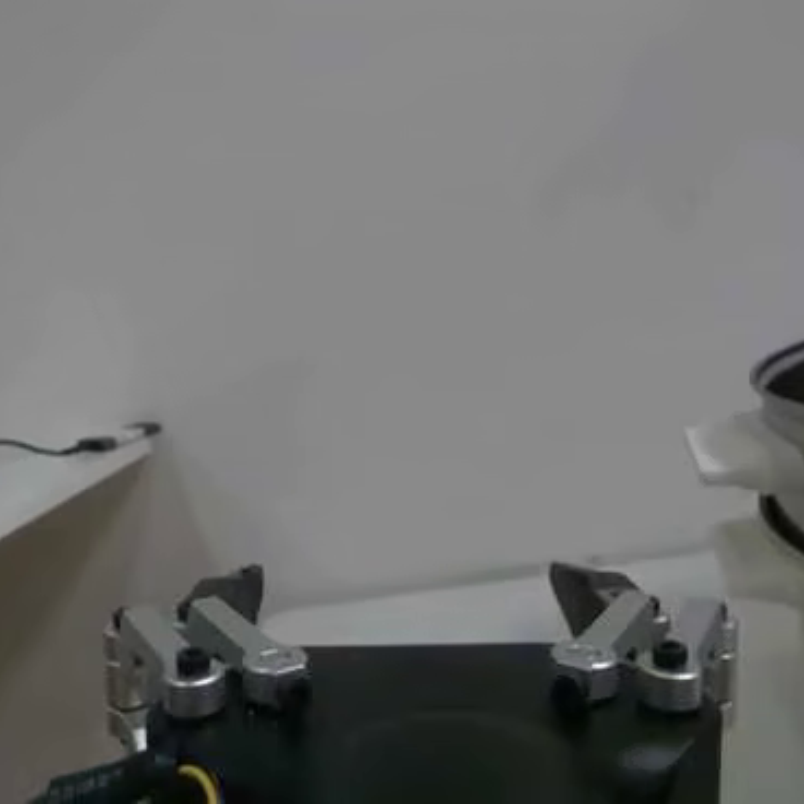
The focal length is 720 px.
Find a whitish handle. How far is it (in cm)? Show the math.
Position in the image: (746, 455)
Edge pixels: (691, 452), (800, 452)
Size in the image = 800 - 691 = 109 px
True size ~ 5.0 cm
Depth = focal length * true size / size in the image = 720 * 5.0 / 109 = 33.0 cm
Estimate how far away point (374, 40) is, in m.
0.661
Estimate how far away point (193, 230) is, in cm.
72.4
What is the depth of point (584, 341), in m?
0.682
